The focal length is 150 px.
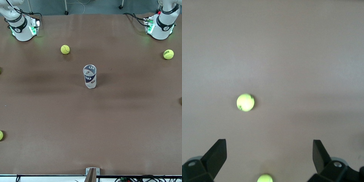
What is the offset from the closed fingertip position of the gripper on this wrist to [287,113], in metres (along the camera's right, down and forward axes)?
(0.065, 0.031, 0.461)

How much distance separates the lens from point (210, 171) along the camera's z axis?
121 mm

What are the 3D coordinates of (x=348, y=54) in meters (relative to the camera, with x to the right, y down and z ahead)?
(0.312, -0.150, 0.595)

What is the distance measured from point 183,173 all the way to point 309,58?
579 millimetres

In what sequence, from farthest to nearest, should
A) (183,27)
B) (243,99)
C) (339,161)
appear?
(183,27)
(243,99)
(339,161)

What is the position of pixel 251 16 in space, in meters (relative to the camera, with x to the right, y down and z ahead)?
(-0.087, -0.303, 0.605)

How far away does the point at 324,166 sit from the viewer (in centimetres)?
11.0

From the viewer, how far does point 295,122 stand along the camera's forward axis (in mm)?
625

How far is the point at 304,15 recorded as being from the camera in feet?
1.95

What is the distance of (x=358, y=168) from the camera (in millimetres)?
624

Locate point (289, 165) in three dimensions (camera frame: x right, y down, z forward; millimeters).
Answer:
(71, 329, 640)

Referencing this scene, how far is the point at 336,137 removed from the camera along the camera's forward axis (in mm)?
620

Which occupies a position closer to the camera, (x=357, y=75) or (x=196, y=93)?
(x=357, y=75)

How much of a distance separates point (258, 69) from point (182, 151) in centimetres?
49.5

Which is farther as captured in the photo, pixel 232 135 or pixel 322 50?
pixel 232 135

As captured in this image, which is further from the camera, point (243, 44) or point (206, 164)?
point (243, 44)

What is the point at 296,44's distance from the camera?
603 mm

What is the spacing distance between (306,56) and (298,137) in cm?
34.8

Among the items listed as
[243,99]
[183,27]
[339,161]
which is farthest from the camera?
[183,27]

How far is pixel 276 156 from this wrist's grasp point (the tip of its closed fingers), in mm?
526

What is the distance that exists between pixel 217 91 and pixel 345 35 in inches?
22.95

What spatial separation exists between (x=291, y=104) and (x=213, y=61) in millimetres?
374

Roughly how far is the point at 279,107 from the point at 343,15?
18.08 inches

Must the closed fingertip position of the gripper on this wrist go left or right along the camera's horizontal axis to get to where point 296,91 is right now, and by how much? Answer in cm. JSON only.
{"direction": "right", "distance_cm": 10.2}

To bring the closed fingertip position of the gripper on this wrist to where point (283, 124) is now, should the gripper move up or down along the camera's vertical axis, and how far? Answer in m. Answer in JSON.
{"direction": "down", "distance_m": 0.080}

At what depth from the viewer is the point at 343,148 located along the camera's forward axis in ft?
2.04

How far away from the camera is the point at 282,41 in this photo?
1.985 ft
